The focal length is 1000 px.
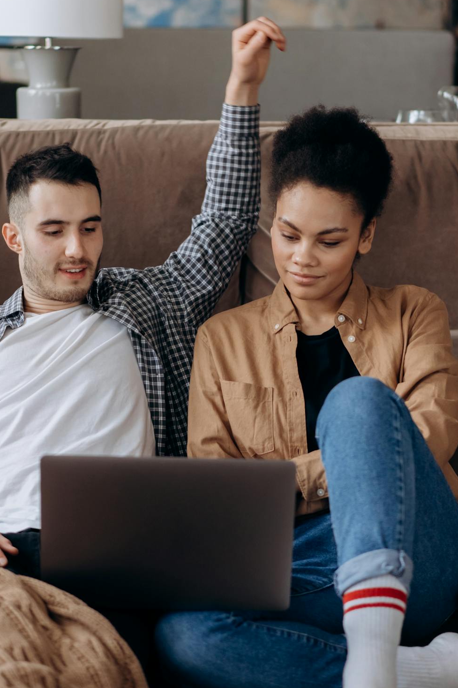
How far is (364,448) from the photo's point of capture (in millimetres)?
1330

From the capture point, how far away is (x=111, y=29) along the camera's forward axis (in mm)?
3256

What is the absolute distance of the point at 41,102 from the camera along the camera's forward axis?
304 cm

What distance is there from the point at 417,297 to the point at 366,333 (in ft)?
0.38

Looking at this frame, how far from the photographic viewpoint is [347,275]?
5.42 feet

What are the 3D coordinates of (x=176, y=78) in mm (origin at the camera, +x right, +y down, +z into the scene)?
(-282, -1409, 5290)

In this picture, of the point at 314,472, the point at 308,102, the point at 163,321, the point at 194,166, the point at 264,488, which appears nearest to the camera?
the point at 264,488

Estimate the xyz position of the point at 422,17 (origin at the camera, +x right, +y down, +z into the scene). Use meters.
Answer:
(1.12, -1.89, 5.82)

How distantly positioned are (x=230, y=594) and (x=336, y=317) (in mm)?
515

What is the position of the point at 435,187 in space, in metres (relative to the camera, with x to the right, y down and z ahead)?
(0.47, -0.36, 2.30)

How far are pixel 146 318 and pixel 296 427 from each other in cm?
34

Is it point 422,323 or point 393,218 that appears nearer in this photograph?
point 422,323

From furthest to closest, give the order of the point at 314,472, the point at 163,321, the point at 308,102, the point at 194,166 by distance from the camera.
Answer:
the point at 308,102 > the point at 194,166 > the point at 163,321 > the point at 314,472

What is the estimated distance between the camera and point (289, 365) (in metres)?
1.61

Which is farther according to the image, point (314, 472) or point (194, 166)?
point (194, 166)

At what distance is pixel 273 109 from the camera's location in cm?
528

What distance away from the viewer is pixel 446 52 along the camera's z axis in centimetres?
547

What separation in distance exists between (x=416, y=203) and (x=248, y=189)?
1.86 ft

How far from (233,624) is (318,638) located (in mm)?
130

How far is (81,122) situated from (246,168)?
67 centimetres

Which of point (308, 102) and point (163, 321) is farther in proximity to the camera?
point (308, 102)

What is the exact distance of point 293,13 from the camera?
572 cm

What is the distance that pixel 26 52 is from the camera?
3098mm
